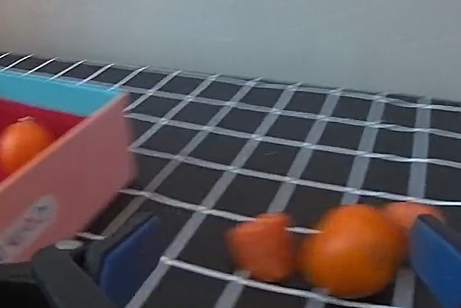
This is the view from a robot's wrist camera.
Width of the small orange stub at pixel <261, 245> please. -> 3.0 cm
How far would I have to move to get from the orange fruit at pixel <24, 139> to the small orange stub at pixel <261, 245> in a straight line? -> 15.5 cm
